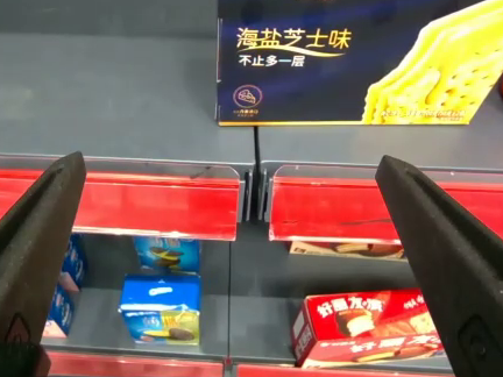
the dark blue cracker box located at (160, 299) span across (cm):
10
